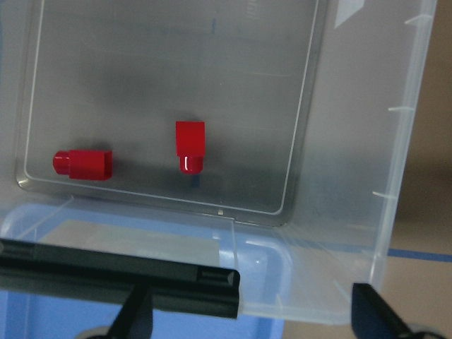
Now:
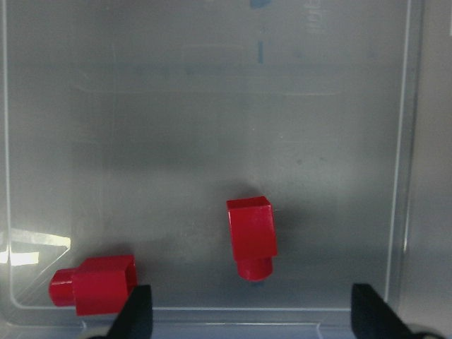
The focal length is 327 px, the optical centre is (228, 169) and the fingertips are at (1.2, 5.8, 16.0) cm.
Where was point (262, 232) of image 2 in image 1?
[197, 138]
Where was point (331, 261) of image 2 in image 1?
[246, 176]
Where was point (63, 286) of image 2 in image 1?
[62, 160]
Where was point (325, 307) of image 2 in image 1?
[239, 207]
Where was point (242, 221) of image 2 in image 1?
[184, 130]
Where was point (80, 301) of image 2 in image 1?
[73, 170]
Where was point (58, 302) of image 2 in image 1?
[57, 170]
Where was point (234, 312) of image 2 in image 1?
[175, 202]
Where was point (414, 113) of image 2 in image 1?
[313, 81]
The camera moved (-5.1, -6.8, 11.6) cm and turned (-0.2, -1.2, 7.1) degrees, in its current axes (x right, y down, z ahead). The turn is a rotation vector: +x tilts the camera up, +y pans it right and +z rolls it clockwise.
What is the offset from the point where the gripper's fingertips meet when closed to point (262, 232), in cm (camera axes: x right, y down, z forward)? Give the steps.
Match in image 1: (197, 138)
Lens distortion: small
With the camera's turn undone = (197, 138) rotated by (0.2, 1.2, -7.1) degrees = (200, 141)
Disparity in y = 141 - 232 = -91 px
Pixels from centre = 141 - 169 = -28 px
Depth = (focal length * move down - pixels from centre * move ahead) / disparity = (327 * (-6.8) - (-28) * 11.6) / (-91) = (-2223.6 - (-324.8)) / (-91) = -1898.8 / (-91) = 20.9 cm
Right of the camera = (x - centre x) * depth / focal length = (262 - 228) * 20.9 / 327 = 2.2 cm
Down from the camera = (y - centre y) * depth / focal length = (232 - 169) * 20.9 / 327 = 4.0 cm
From the fingertips = (right, down, depth) - fingertips = (2.2, 4.0, 20.9) - (1.2, 5.8, 16.0) = (1.0, -1.8, 4.9) cm
Between the fingers? no
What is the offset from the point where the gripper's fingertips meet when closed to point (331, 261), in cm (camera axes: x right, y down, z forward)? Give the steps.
Match in image 1: (246, 176)
Lens distortion: small
With the camera's turn undone = (246, 176) rotated by (0.2, 1.2, -7.1) degrees = (254, 172)
Disparity in y = 172 - 261 = -89 px
Pixels from centre = 172 - 169 = 3 px
Depth = (focal length * move down - pixels from centre * move ahead) / disparity = (327 * (-6.8) - 3 * 11.6) / (-89) = (-2223.6 - 34.8) / (-89) = -2258.4 / (-89) = 25.4 cm
Right of the camera = (x - centre x) * depth / focal length = (331 - 228) * 25.4 / 327 = 8.0 cm
Down from the camera = (y - centre y) * depth / focal length = (261 - 169) * 25.4 / 327 = 7.1 cm
From the fingertips = (right, down, depth) - fingertips = (8.0, 7.1, 25.4) - (1.2, 5.8, 16.0) = (6.8, 1.3, 9.4) cm
Between the fingers? no
